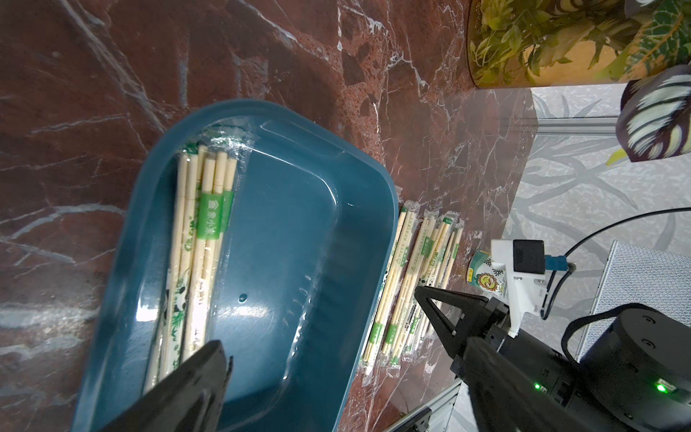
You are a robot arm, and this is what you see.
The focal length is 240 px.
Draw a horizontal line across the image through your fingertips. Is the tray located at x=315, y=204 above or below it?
above
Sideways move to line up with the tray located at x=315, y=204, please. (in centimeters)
left by 2.5 centimeters
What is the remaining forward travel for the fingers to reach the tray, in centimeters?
13.3 centimeters
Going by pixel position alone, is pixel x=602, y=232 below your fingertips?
no
